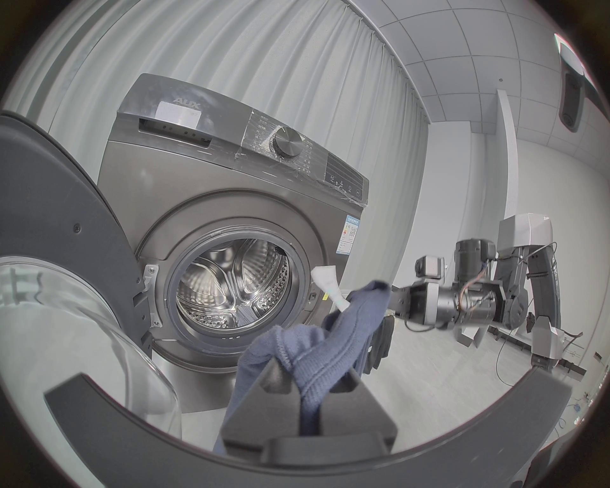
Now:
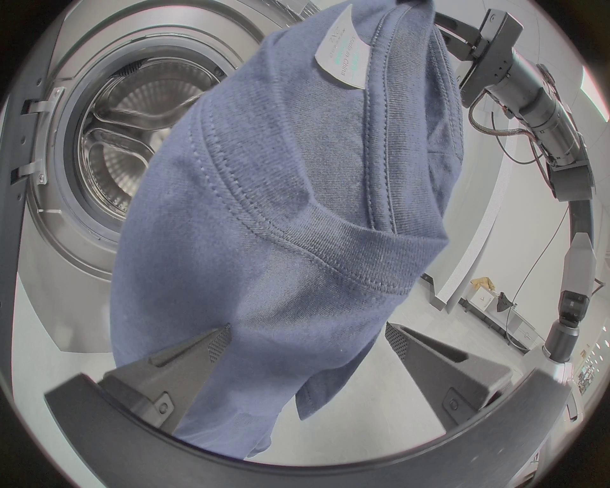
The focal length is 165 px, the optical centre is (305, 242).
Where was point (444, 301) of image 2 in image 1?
[471, 337]
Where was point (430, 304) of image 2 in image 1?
[458, 342]
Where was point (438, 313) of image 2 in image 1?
[466, 350]
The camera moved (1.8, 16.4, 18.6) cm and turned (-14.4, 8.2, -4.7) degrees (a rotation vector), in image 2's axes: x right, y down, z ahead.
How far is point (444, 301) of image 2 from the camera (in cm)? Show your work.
Match in image 1: (471, 337)
Lens distortion: too large to triangulate
Estimated depth ≈ 125.0 cm
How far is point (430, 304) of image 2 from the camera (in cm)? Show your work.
Match in image 1: (458, 342)
Lens distortion: too large to triangulate
Estimated depth ≈ 134.2 cm
